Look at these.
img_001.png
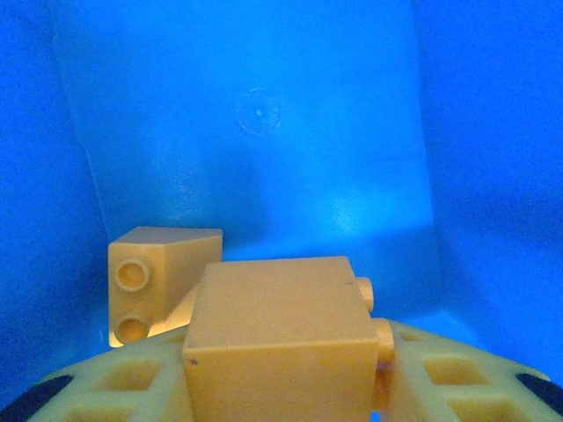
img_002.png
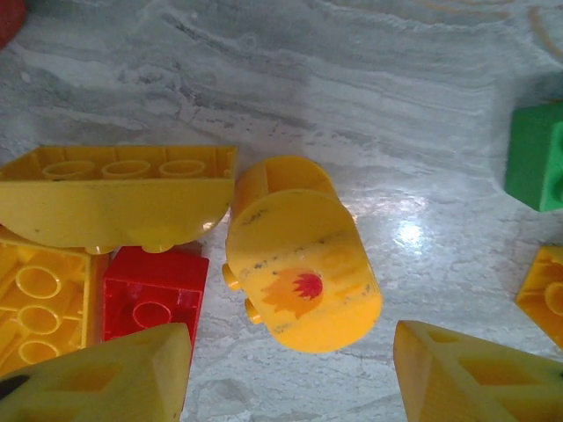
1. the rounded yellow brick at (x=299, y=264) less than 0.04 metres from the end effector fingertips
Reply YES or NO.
YES
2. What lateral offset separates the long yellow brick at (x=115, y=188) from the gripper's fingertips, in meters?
left 0.044 metres
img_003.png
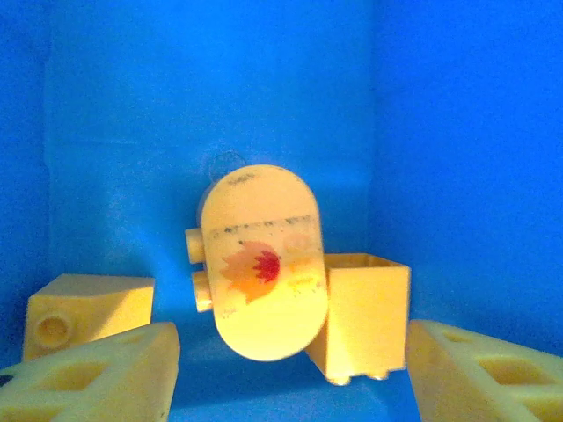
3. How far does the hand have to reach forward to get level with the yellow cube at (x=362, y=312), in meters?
0.025 metres
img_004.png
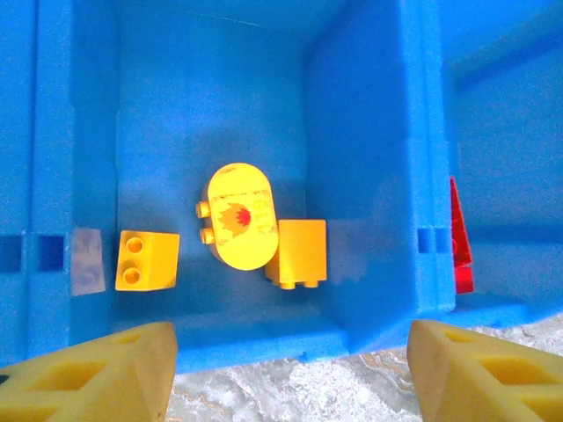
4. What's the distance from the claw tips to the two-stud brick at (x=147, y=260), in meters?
0.119 metres
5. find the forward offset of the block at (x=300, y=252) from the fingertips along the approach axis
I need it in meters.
0.114 metres
